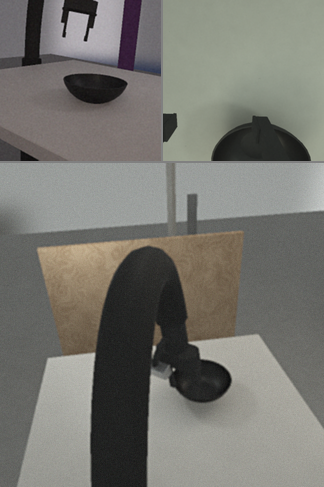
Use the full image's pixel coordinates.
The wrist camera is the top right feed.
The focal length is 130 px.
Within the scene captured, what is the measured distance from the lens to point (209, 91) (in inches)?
9.89

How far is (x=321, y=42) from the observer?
219mm

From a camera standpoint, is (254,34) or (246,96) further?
(246,96)

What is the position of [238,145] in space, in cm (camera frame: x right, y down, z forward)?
(-1.0, 13.6, 28.1)

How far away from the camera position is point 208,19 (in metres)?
0.213

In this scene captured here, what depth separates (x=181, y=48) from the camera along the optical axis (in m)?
0.228

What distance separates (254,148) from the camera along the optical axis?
0.282 m

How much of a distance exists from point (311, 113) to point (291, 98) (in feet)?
0.163

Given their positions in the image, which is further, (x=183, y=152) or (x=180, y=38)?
(x=183, y=152)

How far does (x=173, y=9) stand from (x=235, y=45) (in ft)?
0.384

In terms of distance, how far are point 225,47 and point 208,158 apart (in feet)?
0.827

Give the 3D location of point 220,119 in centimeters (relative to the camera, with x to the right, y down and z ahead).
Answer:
(-4.8, 7.8, 26.9)

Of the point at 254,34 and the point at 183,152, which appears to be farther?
the point at 183,152

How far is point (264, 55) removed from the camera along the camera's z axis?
22.8cm

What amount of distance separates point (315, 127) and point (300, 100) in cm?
6.5

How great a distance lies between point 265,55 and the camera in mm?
228

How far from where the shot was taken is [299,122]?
26.5 cm

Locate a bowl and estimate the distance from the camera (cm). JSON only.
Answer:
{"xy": [249, 153], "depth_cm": 28.7}
